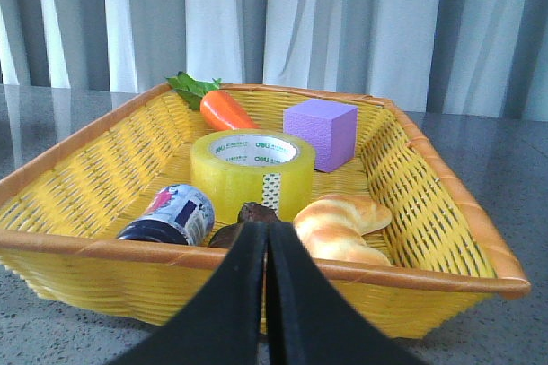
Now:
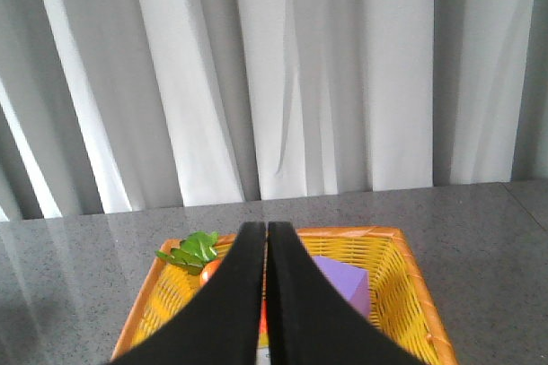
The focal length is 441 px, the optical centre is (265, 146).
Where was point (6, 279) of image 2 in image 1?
[10, 110]
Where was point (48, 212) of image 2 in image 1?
[56, 83]
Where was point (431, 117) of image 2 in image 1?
[434, 36]
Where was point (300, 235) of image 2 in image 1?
[299, 92]
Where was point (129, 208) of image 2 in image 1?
[135, 88]
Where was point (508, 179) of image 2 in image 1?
[496, 116]
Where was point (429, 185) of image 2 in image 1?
[422, 110]
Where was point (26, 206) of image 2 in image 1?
[36, 75]
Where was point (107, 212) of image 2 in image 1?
[113, 90]
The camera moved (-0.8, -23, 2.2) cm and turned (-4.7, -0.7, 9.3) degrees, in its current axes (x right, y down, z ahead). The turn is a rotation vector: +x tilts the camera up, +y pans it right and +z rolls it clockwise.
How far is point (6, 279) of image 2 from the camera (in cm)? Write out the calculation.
Match in image 1: (10, 110)
Lens distortion: small
With the camera's turn undone = (10, 110) rotated by (4.7, 0.7, -9.3) degrees = (10, 115)
Parallax in y = 115 - 279 = -164 px
Pixels from centre = 115 - 146 = -31 px
Depth = (focal length * move down - pixels from centre * move ahead) / parallax = (441 * (-23) - (-31) * 2.2) / (-164) = (-10143 - (-68.2)) / (-164) = -10074.8 / (-164) = 61.4 cm
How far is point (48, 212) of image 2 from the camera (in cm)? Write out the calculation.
Match in image 1: (56, 83)
Lens distortion: small
With the camera's turn undone = (56, 83) rotated by (4.7, 0.7, -9.3) degrees = (50, 81)
Parallax in y = 81 - 212 = -131 px
Pixels from centre = 81 - 146 = -65 px
Depth = (focal length * move down - pixels from centre * move ahead) / parallax = (441 * (-23) - (-65) * 2.2) / (-131) = (-10143 - (-143)) / (-131) = -10000 / (-131) = 76.3 cm
